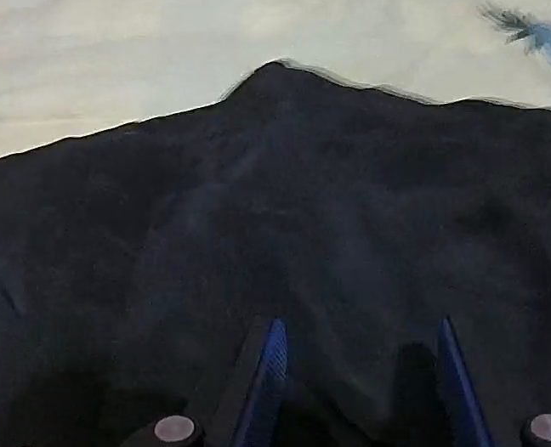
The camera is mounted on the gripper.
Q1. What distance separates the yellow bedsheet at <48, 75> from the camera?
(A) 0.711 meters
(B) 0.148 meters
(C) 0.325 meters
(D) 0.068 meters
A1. (C)

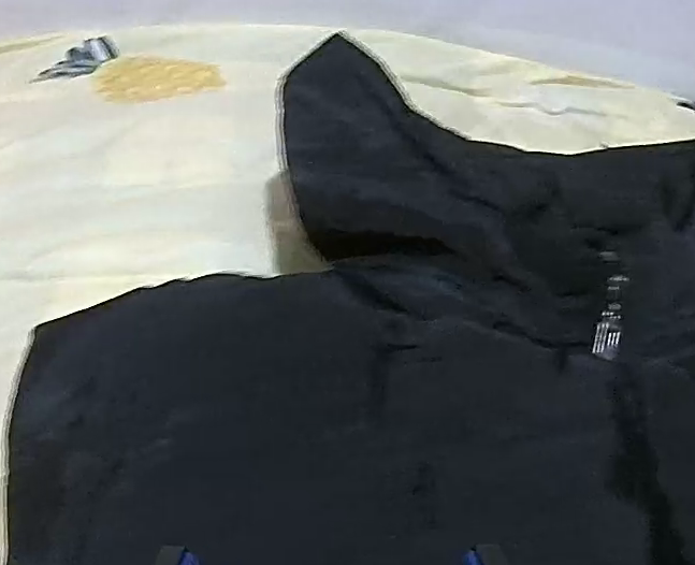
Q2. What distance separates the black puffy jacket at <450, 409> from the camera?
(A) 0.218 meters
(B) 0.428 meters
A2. (A)

